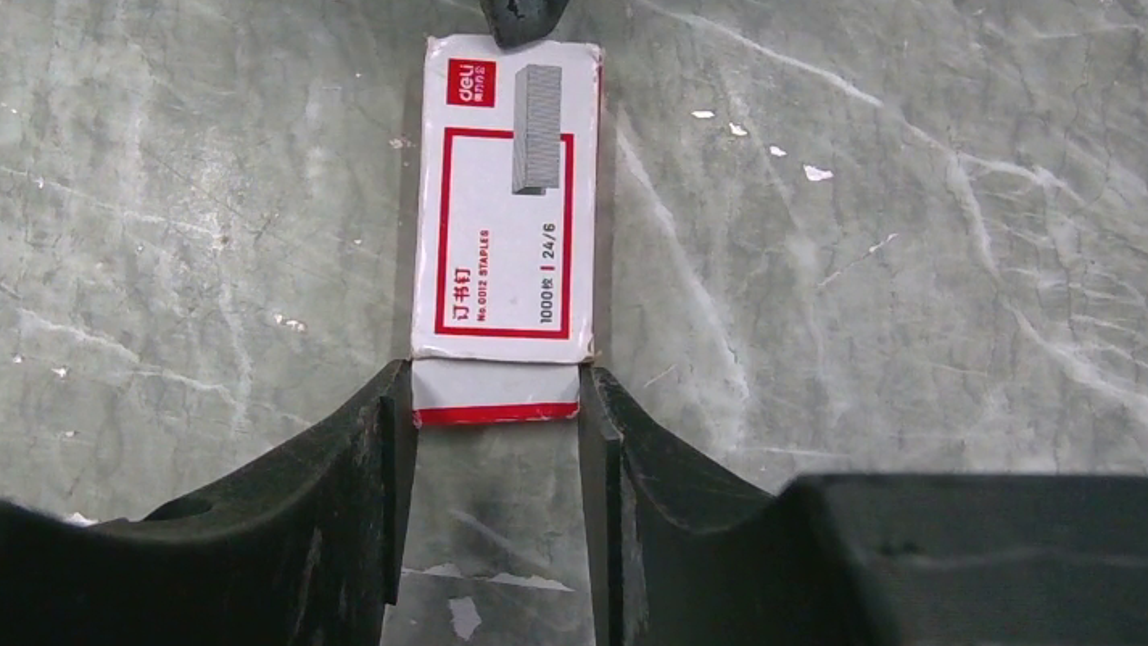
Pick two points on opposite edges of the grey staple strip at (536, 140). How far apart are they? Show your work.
True span ≈ 2.7 cm
Edge pixels: (535, 194), (538, 65)
Span in pixels = √((538 − 535)² + (194 − 65)²) = 129 px
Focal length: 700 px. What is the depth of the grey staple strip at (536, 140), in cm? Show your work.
Distance from the camera = focal length × true span ÷ span in pixels = 700 × 2.7 ÷ 129 = 14.7 cm
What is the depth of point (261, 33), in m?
0.159
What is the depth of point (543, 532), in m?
0.154
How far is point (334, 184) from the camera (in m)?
0.157
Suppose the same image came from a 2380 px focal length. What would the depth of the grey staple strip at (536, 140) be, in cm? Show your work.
Distance from the camera = focal length × true span ÷ span in pixels = 2380 × 2.7 ÷ 129 = 49.8 cm
